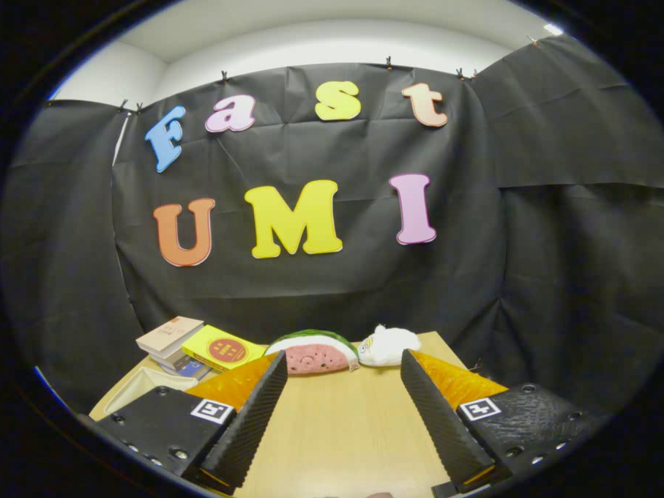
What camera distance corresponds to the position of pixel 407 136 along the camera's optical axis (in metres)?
0.827

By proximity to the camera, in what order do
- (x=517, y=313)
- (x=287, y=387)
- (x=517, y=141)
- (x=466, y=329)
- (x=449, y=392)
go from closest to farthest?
(x=449, y=392)
(x=287, y=387)
(x=517, y=141)
(x=517, y=313)
(x=466, y=329)

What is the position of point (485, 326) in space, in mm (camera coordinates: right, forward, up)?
(735, 903, -433)

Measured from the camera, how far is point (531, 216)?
67.0cm

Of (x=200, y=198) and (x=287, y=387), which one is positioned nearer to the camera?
(x=287, y=387)

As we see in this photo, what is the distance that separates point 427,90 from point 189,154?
1.147 metres

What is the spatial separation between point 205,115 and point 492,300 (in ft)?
5.498

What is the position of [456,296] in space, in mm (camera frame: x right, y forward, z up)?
(535, 902, -236)

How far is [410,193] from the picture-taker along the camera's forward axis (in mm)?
857

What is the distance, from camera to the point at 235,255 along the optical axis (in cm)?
89.4

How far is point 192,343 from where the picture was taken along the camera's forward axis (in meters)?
0.625

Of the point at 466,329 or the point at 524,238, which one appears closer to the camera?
the point at 524,238

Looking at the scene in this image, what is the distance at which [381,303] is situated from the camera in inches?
35.93

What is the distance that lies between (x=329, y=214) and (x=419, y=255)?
39.6cm

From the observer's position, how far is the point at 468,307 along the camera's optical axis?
0.897 m

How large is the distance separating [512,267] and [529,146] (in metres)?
0.613

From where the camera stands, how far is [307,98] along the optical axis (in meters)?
0.807
